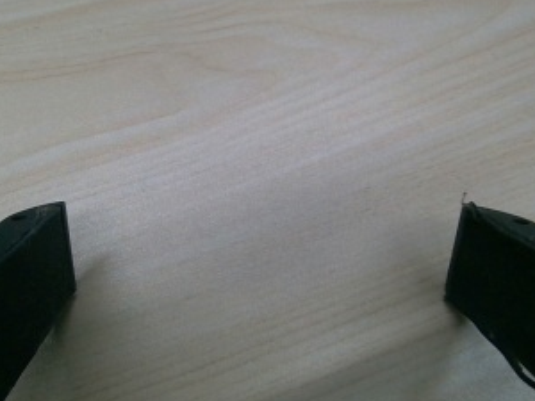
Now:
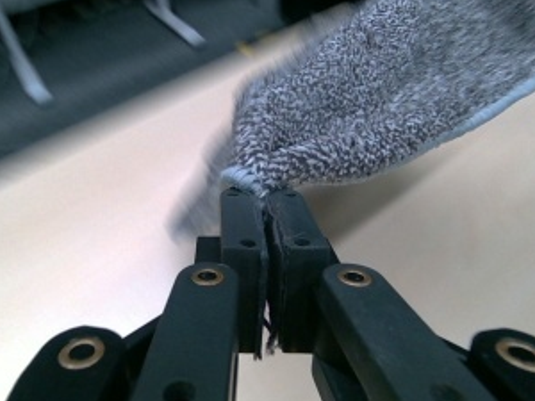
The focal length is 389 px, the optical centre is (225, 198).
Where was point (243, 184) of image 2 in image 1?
moved
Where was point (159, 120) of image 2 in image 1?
out of view
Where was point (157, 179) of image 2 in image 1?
out of view
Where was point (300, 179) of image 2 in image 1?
moved
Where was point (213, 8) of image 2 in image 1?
out of view
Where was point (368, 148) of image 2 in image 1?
moved
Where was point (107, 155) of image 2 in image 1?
out of view
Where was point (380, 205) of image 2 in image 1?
out of view
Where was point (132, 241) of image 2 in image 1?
out of view
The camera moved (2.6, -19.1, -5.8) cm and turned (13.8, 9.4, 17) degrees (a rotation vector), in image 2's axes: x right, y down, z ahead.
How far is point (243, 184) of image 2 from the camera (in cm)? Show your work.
Same point in image 1: it moved, so can't triangulate
Depth by eye: about 11.5 cm
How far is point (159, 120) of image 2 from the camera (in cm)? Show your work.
Same point in image 1: out of view, so can't triangulate
Depth by eye: about 41.3 cm
